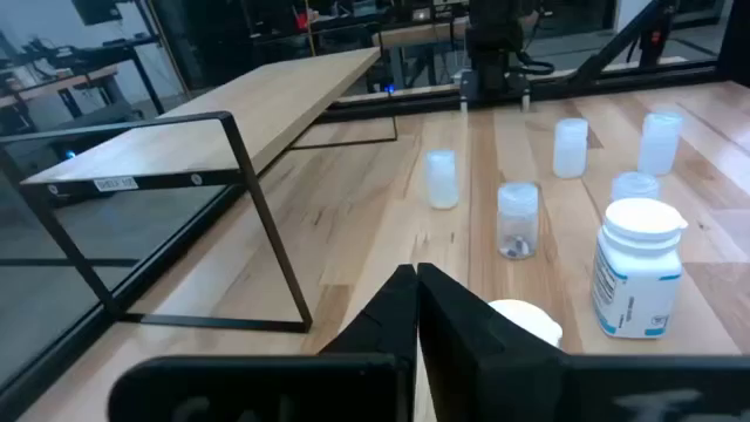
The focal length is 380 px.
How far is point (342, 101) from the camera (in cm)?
83.6
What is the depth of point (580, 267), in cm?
31.7
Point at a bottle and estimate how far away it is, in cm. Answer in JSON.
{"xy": [636, 261], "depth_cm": 22.4}
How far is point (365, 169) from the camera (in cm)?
56.2
